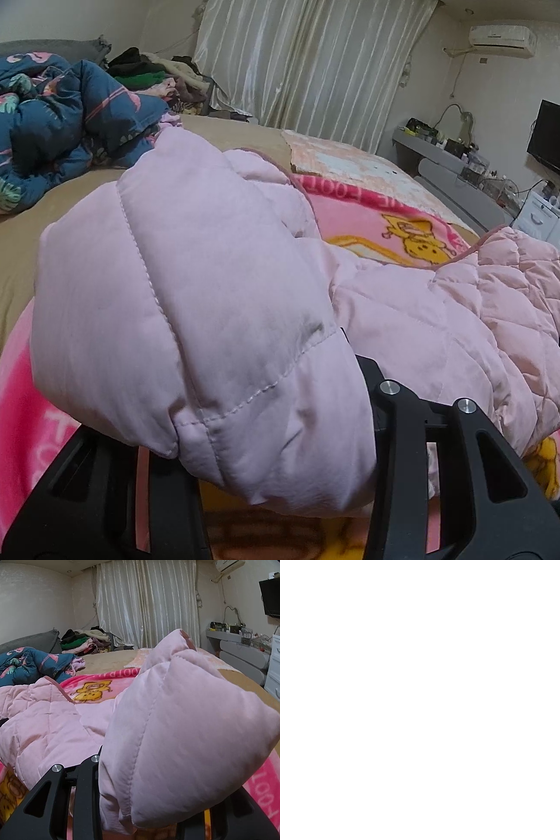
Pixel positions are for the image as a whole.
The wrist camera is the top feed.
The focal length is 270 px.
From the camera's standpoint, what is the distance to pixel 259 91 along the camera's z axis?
6.947 feet

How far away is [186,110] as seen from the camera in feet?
5.700

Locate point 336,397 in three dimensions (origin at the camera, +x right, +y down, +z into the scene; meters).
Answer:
(0.015, 0.032, 0.065)

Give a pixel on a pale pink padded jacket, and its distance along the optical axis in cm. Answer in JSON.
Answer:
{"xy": [201, 280], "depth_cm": 5.8}

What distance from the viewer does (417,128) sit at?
2.299m

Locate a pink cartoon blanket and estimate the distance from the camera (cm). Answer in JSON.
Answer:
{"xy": [394, 224], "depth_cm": 63.5}

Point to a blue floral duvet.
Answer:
(28,129)

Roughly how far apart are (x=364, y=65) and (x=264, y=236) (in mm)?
2991

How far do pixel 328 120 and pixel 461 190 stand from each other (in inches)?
60.64

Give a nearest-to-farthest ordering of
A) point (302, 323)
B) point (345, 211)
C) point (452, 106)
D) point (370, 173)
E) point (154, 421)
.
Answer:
1. point (154, 421)
2. point (302, 323)
3. point (345, 211)
4. point (370, 173)
5. point (452, 106)

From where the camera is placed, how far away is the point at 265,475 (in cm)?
5.6

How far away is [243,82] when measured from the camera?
2069 mm

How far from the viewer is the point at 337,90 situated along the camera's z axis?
215.6 cm

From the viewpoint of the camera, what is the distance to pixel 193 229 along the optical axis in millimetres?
62

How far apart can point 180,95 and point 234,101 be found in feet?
2.459

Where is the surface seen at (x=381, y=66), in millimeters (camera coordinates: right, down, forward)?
(1032, -2191, 1927)

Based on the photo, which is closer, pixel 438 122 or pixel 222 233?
pixel 222 233

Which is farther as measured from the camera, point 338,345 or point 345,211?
point 345,211

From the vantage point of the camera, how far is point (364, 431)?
62 millimetres

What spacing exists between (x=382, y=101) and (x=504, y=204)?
1.697 m
